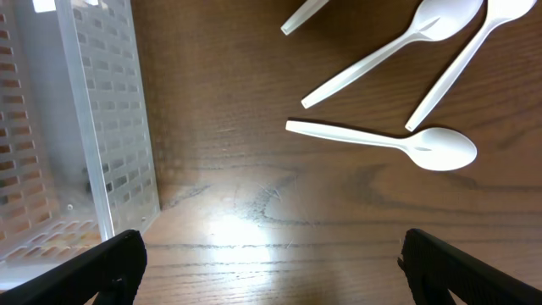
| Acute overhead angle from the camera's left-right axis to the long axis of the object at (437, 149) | 2 deg |
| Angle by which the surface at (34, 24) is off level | 2 deg |
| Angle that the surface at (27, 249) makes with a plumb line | 5 deg |
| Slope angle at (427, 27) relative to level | 3 deg |
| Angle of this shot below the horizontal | 79 deg |
